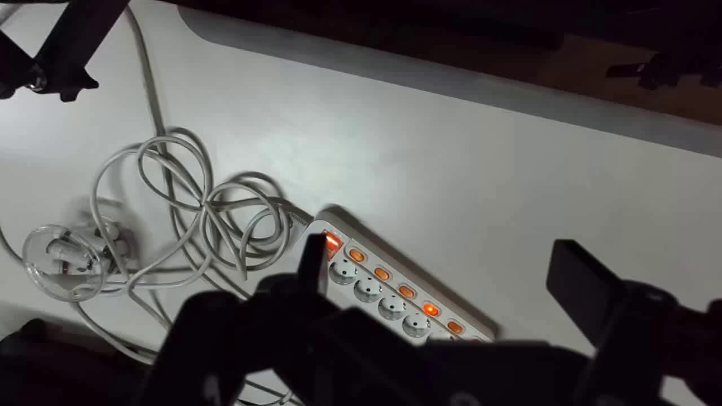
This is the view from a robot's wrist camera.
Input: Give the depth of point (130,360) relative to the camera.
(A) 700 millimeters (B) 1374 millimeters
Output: A
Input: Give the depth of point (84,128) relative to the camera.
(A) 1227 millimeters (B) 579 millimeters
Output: B
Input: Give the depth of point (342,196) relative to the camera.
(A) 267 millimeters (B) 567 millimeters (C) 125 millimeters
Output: B
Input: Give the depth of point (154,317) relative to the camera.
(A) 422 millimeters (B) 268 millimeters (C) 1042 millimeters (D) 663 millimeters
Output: D
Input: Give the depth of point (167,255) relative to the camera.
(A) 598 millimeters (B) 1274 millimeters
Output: A
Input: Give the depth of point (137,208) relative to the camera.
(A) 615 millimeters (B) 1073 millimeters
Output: A
